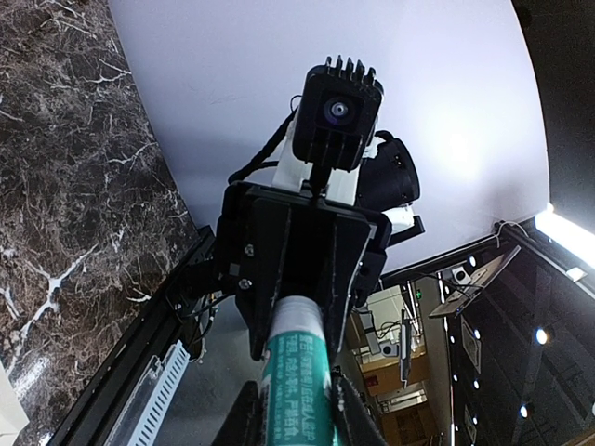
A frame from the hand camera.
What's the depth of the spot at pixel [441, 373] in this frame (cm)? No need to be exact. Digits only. 495
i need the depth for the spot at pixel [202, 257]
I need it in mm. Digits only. 667
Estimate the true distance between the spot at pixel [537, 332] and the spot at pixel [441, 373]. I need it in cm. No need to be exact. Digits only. 285
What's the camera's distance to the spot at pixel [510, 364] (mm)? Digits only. 3402
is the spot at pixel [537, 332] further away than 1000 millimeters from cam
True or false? true
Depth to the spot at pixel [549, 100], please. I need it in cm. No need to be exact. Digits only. 179
